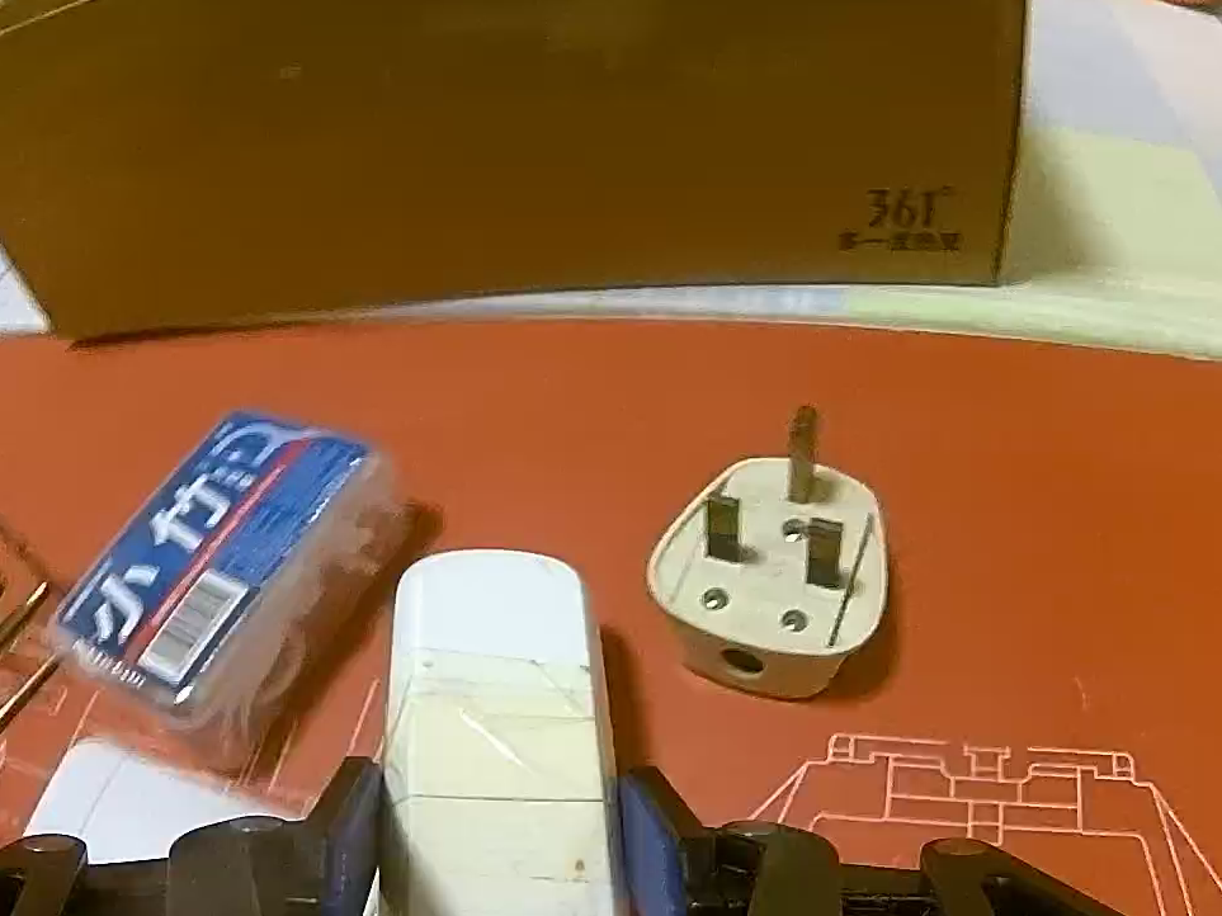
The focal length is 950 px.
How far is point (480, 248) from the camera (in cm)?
27.5
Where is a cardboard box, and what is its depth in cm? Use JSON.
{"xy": [627, 27], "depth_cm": 20.6}
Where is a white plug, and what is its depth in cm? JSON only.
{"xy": [768, 576], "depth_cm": 18.9}
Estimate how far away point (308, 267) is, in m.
0.291
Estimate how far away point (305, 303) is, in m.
0.305
